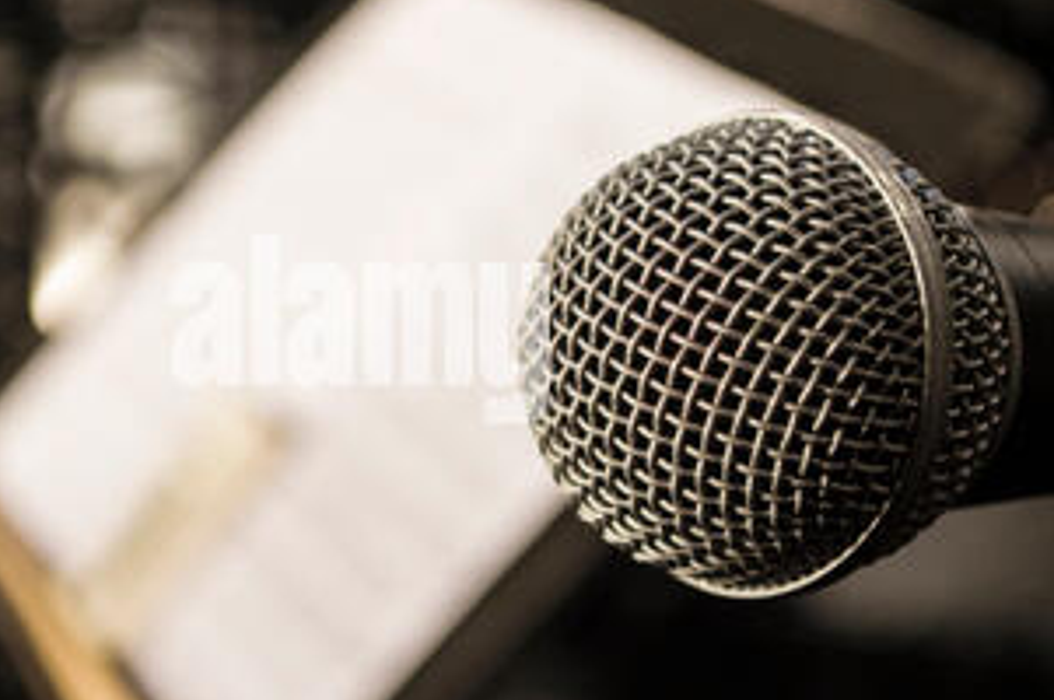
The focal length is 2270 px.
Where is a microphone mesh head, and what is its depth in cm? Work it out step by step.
Pixel: (765, 355)
Endpoints: (527, 393), (1010, 313)
Apparent span = √((1010 − 527)² + (393 − 313)²) = 490 px
Physical span ≈ 5.3 cm
Depth = focal length × physical span / apparent span = 2270 × 5.3 / 490 = 24.6 cm
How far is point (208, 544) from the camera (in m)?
0.347
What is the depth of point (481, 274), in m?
0.341
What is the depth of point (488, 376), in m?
0.329
